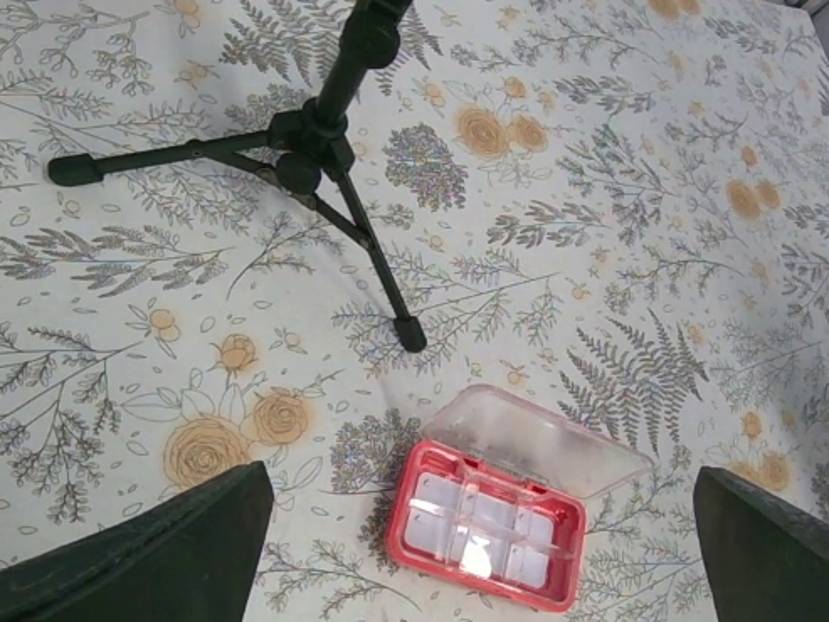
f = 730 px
gripper has to go right for the box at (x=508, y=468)? Return a boolean.
Answer:
true
What is the depth value of the box? No need to be exact.
Answer:
429 mm
